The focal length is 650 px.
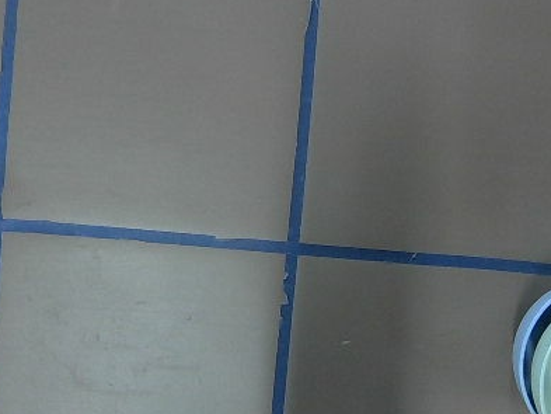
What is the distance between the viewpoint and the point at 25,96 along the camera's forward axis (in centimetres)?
52.2

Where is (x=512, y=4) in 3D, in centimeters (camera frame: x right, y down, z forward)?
(19.6, -16.7, 53.8)

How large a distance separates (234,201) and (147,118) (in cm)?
9.7

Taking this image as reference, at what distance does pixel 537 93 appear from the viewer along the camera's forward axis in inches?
21.28

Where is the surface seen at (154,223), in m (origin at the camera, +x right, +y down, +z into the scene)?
(-0.098, 0.014, 0.527)

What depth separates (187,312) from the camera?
1.734 feet

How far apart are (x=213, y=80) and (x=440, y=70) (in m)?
0.187

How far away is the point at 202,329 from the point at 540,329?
0.266m

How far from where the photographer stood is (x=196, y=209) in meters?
0.528

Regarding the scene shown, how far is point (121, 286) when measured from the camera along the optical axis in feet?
1.727

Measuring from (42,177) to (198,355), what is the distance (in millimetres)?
191

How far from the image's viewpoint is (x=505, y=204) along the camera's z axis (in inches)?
21.33

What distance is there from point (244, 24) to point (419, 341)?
0.980 feet

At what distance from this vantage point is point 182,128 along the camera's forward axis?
1.728ft

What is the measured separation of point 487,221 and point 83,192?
333 mm

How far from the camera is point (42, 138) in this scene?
52.3cm

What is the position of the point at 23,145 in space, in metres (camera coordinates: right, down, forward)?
(-0.203, -0.049, 0.522)

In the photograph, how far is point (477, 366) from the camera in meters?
0.544
